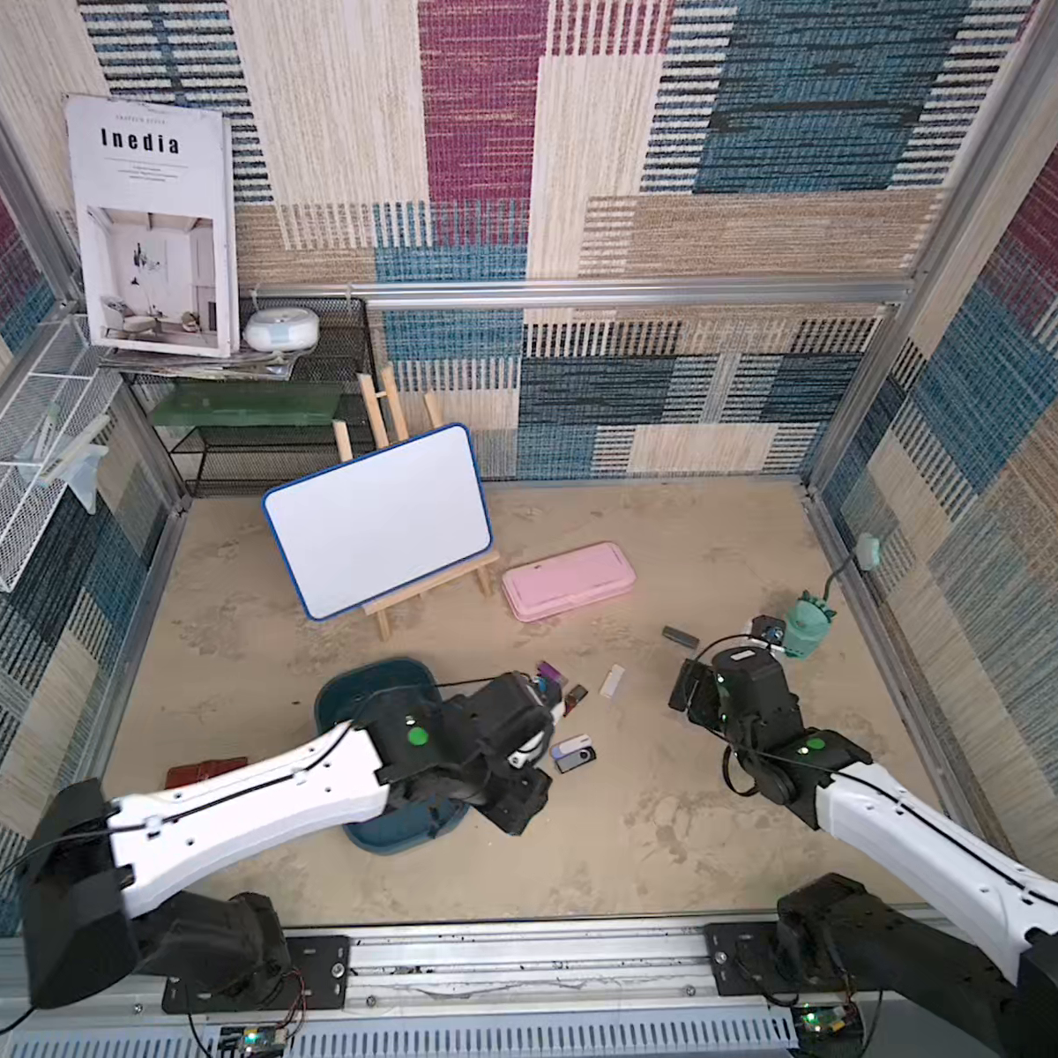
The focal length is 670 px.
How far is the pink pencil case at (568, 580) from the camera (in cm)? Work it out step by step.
Edge pixels: (506, 598), (630, 561)
Physical span ≈ 21.4 cm
Apparent span = √((630 - 506)² + (598 - 561)²) = 129 px
Depth = focal length · physical span / apparent span = 670 · 21.4 / 129 = 111.1 cm
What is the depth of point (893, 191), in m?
0.873
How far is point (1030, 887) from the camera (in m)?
0.457
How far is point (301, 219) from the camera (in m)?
0.886
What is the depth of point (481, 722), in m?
0.557
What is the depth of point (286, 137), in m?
0.806
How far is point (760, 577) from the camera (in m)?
1.091
